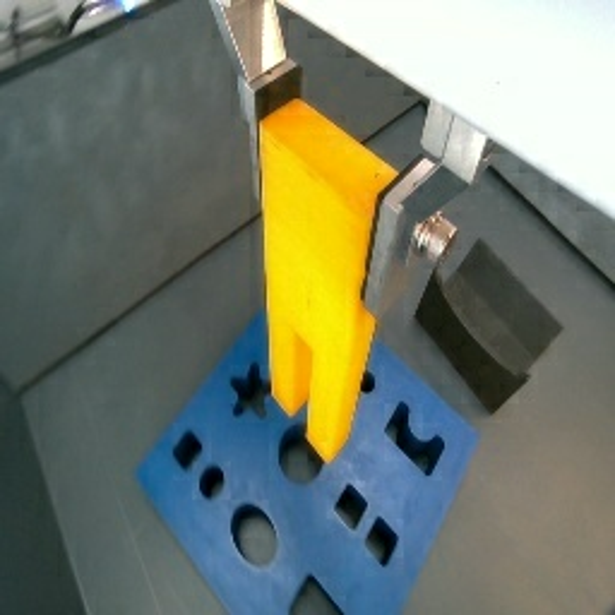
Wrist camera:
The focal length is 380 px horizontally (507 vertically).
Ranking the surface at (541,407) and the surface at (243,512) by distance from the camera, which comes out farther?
The surface at (541,407)
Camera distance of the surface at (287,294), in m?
About 0.176 m
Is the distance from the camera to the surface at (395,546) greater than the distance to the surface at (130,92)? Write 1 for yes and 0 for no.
0
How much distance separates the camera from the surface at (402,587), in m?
About 0.307 m
